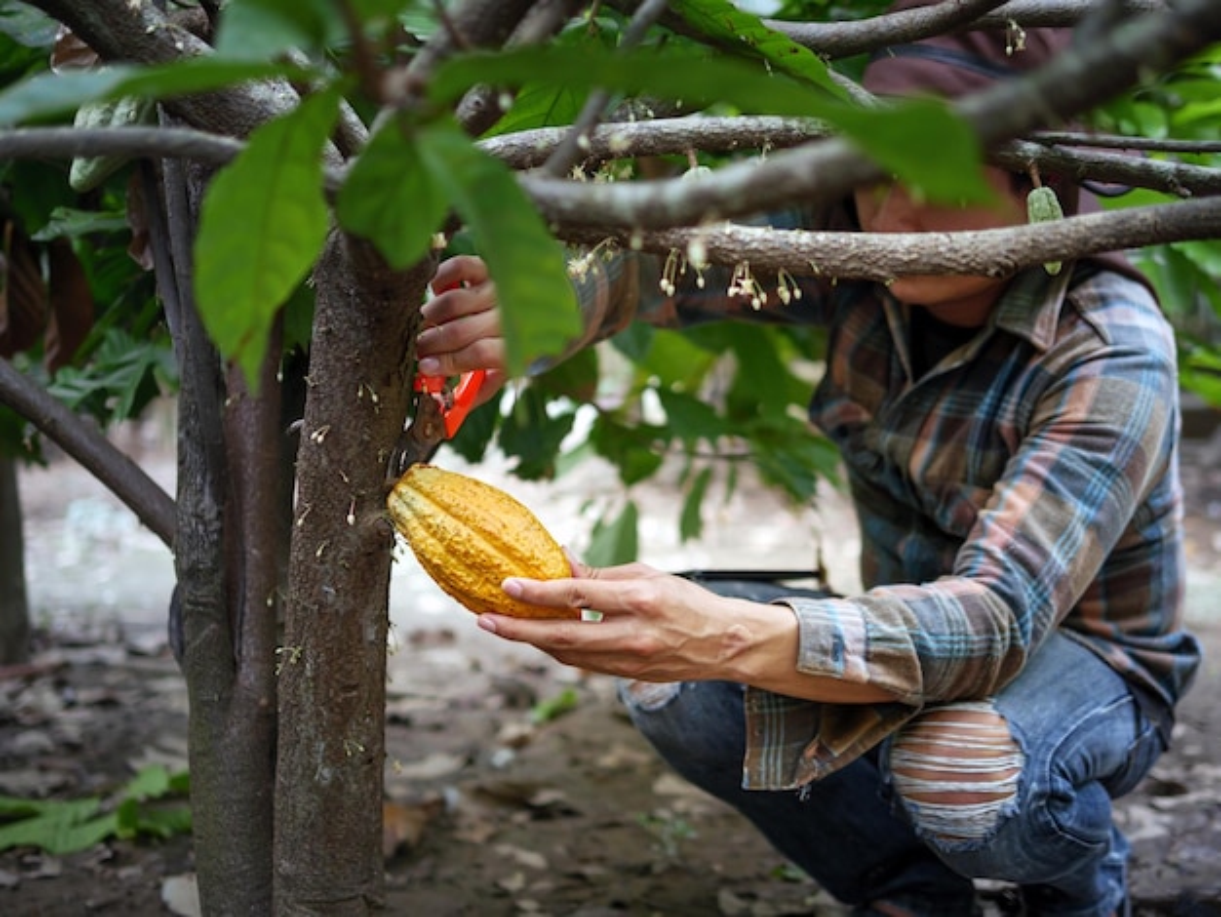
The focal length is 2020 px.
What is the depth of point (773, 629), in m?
1.434
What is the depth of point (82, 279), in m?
1.831
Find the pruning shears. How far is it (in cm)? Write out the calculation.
Position in the image: (435, 416)
Endpoints: (393, 471), (472, 369)
Size in pixels = √((472 - 393)² + (471 - 369)²) = 129 px
True size ≈ 8.9 cm
Depth = focal length × true size / size in pixels = 2020 × 8.9 / 129 = 139.4 cm
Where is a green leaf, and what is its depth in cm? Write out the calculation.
Position in the image: (262, 231)
Endpoints: (223, 352), (309, 98)
Size in pixels = √((309 - 223)² + (352 - 98)²) = 268 px
True size ≈ 12.5 cm
Depth = focal length × true size / size in pixels = 2020 × 12.5 / 268 = 94.2 cm
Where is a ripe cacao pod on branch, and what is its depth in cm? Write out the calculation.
Position in the image: (474, 539)
Endpoints: (396, 482), (580, 615)
Size in pixels = √((580 - 396)² + (615 - 482)²) = 227 px
True size ≈ 14.8 cm
Depth = focal length × true size / size in pixels = 2020 × 14.8 / 227 = 131.7 cm
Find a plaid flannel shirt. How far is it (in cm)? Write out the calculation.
Position in the image: (972, 500)
Endpoints: (621, 254), (1194, 670)
Size in pixels = √((1194 - 621)² + (670 - 254)²) = 708 px
True size ≈ 56.0 cm
Depth = focal length × true size / size in pixels = 2020 × 56.0 / 708 = 159.8 cm
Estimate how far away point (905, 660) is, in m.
1.462
